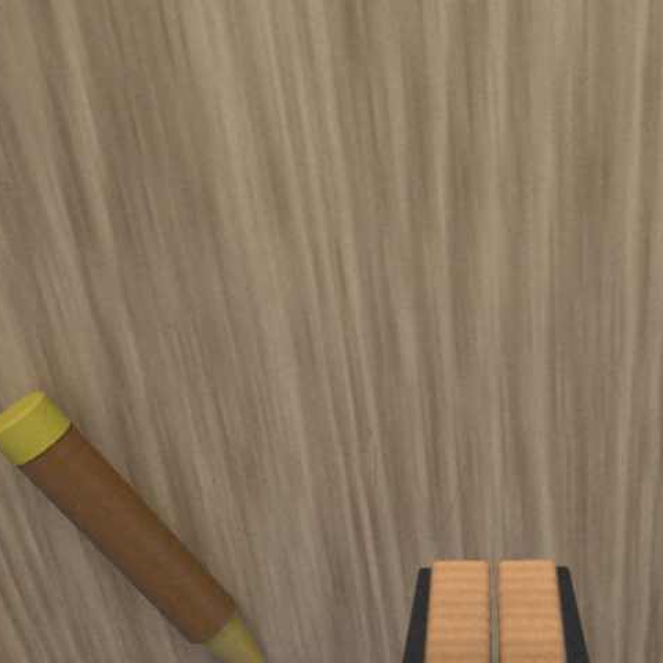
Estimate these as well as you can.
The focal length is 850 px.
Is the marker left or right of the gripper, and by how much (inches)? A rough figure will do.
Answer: left: 4 inches
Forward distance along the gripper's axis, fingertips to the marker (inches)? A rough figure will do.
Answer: 4 inches
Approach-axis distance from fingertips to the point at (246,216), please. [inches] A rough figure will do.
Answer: 5 inches
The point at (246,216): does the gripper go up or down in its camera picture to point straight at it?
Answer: up
